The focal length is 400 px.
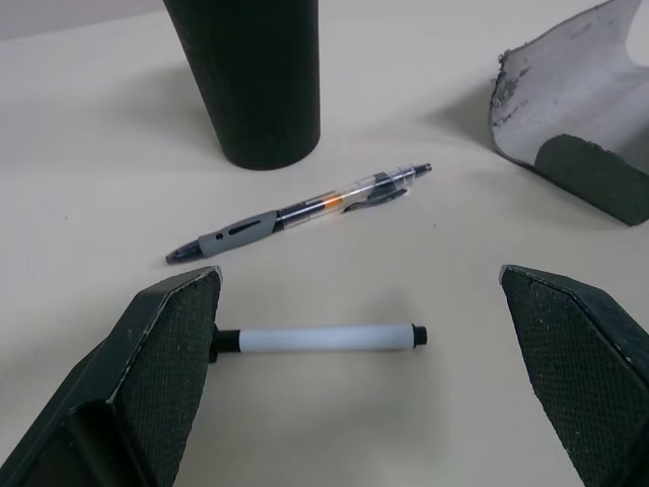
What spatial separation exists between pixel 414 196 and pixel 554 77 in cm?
11.9

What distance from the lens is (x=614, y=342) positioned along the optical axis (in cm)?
6.3

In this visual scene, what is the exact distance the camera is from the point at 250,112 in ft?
0.654

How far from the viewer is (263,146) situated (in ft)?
0.712

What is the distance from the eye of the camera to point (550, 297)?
0.080m

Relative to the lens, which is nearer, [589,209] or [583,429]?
[583,429]

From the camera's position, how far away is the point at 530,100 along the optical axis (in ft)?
0.756

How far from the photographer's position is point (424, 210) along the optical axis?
205mm

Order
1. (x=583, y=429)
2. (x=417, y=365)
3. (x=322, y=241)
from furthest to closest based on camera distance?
(x=322, y=241) → (x=417, y=365) → (x=583, y=429)

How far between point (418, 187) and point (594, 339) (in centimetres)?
15.7

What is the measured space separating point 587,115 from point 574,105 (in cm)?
1.3

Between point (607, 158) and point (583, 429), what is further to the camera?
point (607, 158)

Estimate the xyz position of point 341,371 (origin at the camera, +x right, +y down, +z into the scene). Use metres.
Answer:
(0.006, 0.047, 0.149)

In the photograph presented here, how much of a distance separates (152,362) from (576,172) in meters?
0.203

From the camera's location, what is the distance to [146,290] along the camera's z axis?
7.7 centimetres

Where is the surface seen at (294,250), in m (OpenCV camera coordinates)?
(-0.015, 0.003, 0.194)

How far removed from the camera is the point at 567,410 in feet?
0.244

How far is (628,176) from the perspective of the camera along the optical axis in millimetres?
174

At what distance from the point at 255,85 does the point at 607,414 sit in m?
0.180

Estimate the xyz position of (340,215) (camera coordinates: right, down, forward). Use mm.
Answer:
(8, -15, 207)

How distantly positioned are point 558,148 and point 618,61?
0.507 feet

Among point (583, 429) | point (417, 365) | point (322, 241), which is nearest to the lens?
point (583, 429)
